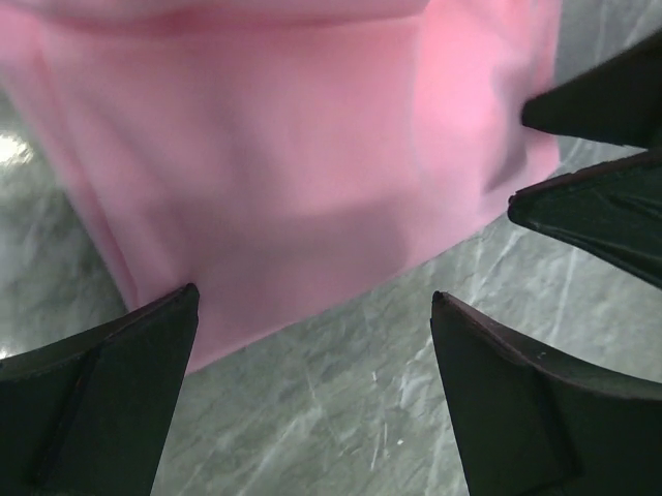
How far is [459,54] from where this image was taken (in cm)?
19.6

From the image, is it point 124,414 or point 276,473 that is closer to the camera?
point 124,414

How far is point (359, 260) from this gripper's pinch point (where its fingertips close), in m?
0.049

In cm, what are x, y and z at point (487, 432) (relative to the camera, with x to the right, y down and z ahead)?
(3.8, 4.3, 9.5)

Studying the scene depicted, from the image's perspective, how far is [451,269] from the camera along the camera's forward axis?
0.229m

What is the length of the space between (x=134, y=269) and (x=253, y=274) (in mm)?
45

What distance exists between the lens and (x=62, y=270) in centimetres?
13.4

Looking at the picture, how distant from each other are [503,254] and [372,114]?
0.132 metres

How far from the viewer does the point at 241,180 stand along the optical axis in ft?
0.502

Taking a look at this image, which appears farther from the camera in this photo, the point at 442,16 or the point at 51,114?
the point at 442,16

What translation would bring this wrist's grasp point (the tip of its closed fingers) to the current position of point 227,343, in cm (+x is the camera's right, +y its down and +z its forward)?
(-3.7, 2.1, 1.9)

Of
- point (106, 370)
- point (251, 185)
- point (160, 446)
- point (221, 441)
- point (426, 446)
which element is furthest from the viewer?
point (426, 446)

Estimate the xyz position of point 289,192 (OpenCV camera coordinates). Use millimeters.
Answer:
(-16, -23, 163)

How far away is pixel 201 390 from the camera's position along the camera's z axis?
0.169 m

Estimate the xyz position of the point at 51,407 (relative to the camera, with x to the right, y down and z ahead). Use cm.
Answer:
(-5.0, 2.8, 7.2)

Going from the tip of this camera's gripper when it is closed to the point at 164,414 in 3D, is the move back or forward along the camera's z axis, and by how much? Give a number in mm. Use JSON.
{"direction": "back", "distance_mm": 29}

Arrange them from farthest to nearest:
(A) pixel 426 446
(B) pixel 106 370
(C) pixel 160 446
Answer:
(A) pixel 426 446 > (C) pixel 160 446 > (B) pixel 106 370

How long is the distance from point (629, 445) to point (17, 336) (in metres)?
0.163

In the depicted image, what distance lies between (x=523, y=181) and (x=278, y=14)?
0.565ft

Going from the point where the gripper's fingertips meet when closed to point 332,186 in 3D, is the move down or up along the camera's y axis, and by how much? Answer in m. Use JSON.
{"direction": "up", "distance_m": 0.045}

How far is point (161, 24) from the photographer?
12.9 centimetres

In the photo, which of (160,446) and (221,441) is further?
(221,441)

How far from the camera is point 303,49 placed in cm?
15.4

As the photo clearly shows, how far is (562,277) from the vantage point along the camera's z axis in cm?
29.1

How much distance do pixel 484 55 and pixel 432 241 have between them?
0.098 m

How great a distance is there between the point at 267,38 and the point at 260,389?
5.71 inches

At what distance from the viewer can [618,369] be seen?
37.8 centimetres
